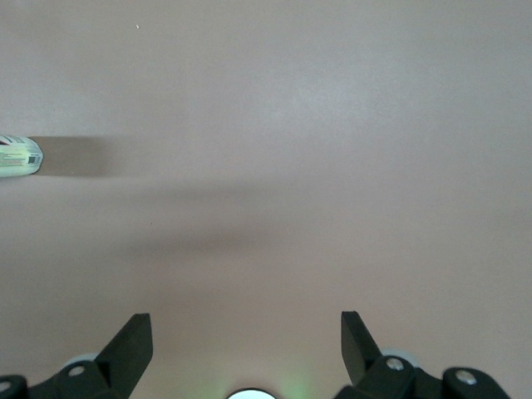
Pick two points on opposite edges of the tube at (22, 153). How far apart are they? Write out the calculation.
True size ~ 7.1 cm
Edge pixels: (22, 136), (22, 175)
Apparent size = 175 - 136 = 39 px
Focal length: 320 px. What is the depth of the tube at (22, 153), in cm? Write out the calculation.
Depth = focal length * true size / apparent size = 320 * 7.1 / 39 = 58.3 cm
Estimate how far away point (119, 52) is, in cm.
58.2
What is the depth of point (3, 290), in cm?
67.1
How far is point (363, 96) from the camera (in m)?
0.59
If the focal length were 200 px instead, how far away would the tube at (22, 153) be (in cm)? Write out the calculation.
Depth = focal length * true size / apparent size = 200 * 7.1 / 39 = 36.4 cm
